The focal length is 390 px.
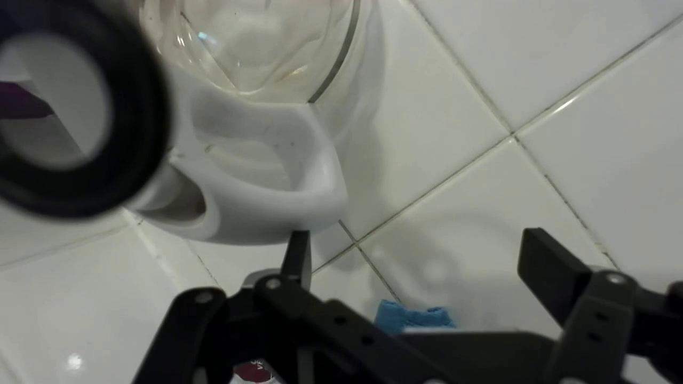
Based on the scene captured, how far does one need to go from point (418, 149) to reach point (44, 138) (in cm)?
26.9

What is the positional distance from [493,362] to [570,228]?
5.68 inches

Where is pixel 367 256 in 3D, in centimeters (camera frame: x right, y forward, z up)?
(1.5, 24.3, -3.8)

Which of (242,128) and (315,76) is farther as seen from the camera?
(315,76)

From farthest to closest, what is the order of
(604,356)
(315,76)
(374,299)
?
(374,299), (315,76), (604,356)

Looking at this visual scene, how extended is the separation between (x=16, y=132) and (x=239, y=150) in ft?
0.528

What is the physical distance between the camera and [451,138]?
21.3 cm

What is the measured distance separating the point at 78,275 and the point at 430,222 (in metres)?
0.219

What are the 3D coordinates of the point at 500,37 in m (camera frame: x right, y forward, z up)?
(0.078, 0.195, 0.079)

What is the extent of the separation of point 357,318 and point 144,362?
48 mm

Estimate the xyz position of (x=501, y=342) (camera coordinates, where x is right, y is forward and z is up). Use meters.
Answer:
(0.037, 0.092, -0.035)

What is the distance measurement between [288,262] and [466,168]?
0.125 m

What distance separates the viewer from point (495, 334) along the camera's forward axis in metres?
0.095

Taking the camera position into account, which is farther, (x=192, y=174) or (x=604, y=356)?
(x=192, y=174)

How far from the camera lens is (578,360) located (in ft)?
0.247

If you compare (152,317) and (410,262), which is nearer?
(410,262)

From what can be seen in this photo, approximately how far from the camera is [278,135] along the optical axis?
0.598 ft

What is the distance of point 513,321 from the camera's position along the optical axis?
0.221 metres

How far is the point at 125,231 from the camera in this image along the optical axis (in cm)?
29.0

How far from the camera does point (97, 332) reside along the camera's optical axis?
23.2cm

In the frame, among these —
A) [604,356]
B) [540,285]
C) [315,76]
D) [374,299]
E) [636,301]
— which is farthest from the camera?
[374,299]

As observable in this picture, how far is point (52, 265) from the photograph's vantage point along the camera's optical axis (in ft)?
0.773

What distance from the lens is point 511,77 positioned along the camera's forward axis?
0.647 feet
